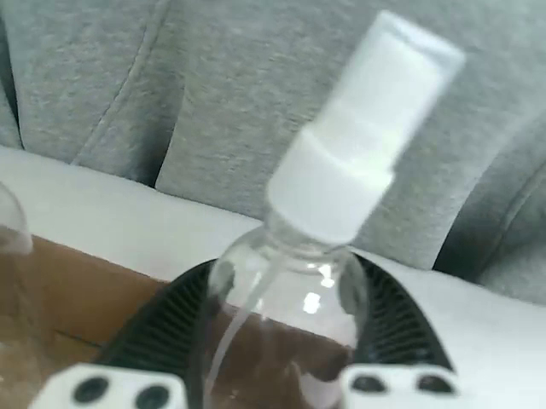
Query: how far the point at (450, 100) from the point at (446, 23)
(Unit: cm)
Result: 3 cm
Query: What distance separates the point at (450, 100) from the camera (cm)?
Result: 18 cm
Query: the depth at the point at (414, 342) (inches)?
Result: 3 in
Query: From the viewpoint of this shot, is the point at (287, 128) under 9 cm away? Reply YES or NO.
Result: NO
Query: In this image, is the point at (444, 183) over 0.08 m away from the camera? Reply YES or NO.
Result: YES
